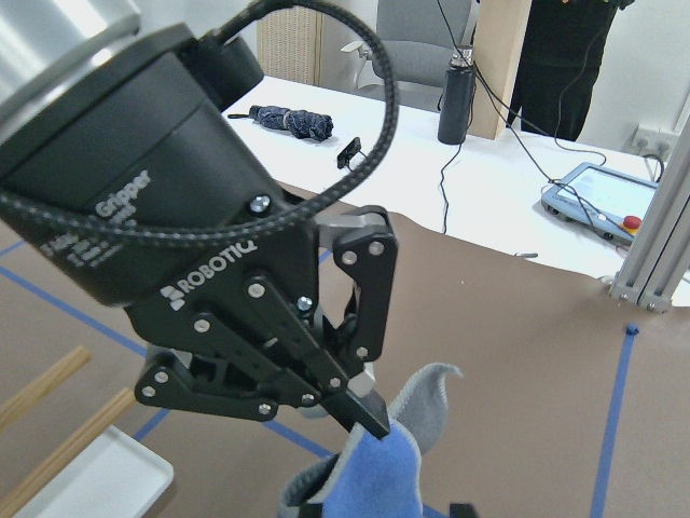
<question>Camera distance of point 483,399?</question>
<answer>Roughly 20.6 inches.</answer>
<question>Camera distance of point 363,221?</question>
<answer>Roughly 6.4 inches.</answer>
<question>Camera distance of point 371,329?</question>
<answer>Roughly 6.8 inches.</answer>
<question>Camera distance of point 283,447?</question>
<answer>Roughly 18.8 inches.</answer>
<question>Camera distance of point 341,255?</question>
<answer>Roughly 6.2 inches.</answer>
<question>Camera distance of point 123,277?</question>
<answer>Roughly 5.7 inches.</answer>
